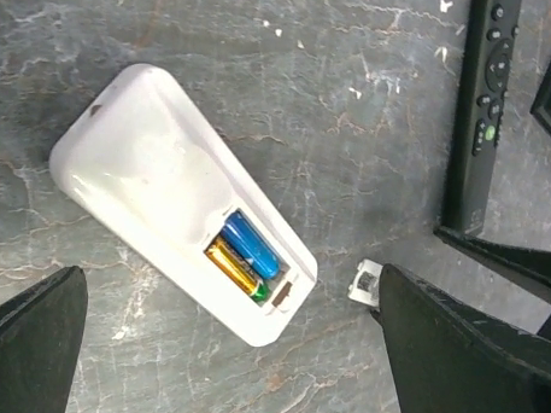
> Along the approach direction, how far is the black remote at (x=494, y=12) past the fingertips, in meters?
0.177 meters
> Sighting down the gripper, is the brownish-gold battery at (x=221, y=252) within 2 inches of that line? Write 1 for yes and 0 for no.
1
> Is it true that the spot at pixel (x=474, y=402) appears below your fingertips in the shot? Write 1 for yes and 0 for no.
1
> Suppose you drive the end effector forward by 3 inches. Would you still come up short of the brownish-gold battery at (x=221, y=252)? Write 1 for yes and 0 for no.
0
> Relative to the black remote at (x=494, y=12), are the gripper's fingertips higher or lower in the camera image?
lower
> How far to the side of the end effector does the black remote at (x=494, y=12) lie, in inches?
right 5.5 inches
